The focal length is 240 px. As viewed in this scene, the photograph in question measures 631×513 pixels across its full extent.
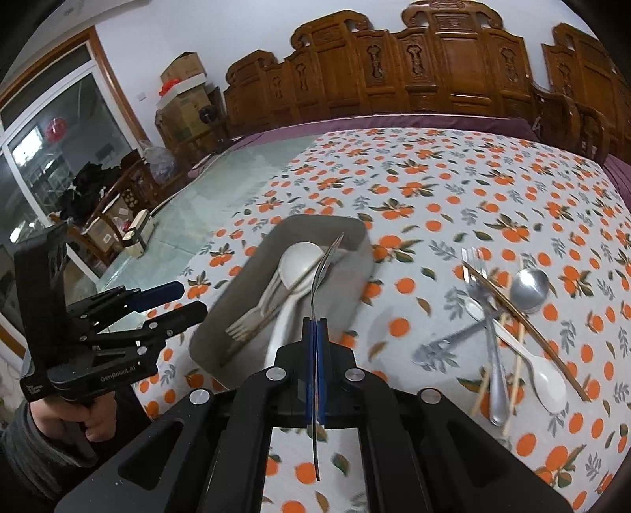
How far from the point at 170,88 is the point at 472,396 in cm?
231.2

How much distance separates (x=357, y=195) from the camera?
38.4 cm

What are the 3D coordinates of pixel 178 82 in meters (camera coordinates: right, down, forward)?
(-1.139, -1.539, 1.351)

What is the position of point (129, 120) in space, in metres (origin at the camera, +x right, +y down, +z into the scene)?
(-1.662, -1.314, 1.405)

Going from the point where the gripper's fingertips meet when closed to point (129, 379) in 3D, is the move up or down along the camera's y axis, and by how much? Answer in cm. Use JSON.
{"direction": "down", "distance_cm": 3.2}

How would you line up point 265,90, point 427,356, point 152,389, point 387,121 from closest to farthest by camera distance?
1. point 427,356
2. point 152,389
3. point 387,121
4. point 265,90

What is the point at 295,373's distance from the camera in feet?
0.266

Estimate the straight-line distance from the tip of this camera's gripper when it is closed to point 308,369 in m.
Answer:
0.046

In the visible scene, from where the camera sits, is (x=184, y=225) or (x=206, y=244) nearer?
(x=206, y=244)

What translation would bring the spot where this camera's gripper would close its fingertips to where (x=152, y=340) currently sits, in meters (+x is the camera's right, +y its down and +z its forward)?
(-0.110, 0.013, 0.002)

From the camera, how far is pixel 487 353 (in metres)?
0.166

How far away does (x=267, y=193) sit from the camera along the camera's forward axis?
506mm

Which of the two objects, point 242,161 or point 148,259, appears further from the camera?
point 242,161

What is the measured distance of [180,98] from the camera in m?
1.374

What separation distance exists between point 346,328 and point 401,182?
10.68 inches

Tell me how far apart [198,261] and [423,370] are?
39.7 cm

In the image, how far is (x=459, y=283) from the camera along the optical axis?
22.3cm

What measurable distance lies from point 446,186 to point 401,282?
20.3cm

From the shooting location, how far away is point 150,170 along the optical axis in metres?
1.530

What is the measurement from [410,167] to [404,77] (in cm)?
94.1

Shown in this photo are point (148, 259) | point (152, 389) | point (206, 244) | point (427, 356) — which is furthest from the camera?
point (148, 259)

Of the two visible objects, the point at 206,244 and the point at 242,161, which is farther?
the point at 242,161

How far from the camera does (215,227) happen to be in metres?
0.491

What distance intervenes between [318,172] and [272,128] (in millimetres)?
1345

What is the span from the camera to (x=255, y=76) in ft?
4.315

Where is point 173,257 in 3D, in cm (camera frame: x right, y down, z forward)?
(-31.5, -2.1, 47.9)

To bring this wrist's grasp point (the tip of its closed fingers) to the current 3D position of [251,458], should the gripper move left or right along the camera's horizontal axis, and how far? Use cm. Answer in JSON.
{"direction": "left", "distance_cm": 1.7}
